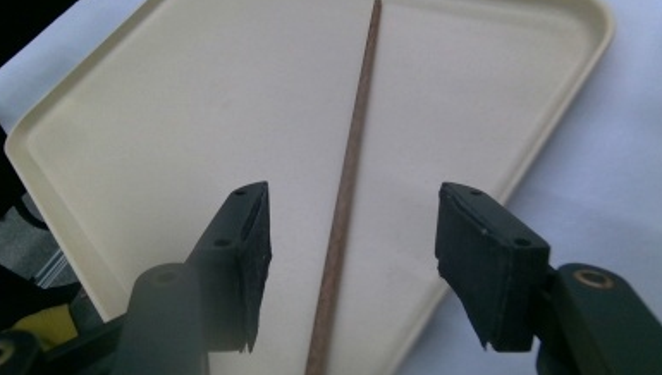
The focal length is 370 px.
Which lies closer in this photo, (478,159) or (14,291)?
(478,159)

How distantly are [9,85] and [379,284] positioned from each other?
0.512 meters

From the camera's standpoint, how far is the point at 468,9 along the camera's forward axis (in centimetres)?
21.7

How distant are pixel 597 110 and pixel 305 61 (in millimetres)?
165

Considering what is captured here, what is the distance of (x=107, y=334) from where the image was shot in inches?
2.56

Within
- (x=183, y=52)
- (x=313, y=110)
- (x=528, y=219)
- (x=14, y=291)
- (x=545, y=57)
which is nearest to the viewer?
(x=528, y=219)

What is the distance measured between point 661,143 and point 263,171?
18.0 centimetres

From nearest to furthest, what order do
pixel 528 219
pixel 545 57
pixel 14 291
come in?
pixel 528 219, pixel 545 57, pixel 14 291

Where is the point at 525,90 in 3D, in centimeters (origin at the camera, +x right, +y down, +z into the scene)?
(9.2, -4.6, 17.9)

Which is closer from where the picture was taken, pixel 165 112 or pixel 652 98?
pixel 652 98

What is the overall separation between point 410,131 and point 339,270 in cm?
7.8

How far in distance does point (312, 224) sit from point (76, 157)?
0.225 metres

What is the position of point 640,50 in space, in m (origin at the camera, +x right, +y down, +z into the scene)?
(0.139, -0.061, 0.171)

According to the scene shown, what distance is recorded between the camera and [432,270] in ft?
0.504

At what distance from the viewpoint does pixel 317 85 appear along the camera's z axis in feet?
0.760

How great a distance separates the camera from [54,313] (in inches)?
12.83

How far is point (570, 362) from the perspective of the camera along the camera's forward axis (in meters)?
0.064

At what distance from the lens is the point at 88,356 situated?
6.3 centimetres

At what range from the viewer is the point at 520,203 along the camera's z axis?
0.156m

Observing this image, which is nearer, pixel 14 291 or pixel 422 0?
pixel 422 0

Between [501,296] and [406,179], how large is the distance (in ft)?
0.349

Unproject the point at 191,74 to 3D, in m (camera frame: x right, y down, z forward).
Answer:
(-0.109, -0.088, 0.289)

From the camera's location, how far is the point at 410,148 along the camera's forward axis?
18.6 cm
